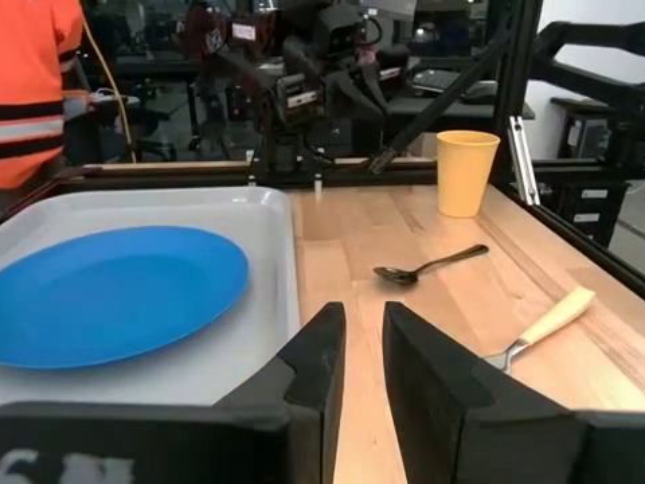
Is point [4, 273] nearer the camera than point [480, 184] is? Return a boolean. True
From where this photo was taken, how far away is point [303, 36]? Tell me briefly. That's 22.3 inches.
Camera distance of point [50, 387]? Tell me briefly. Close to 12.3 inches.
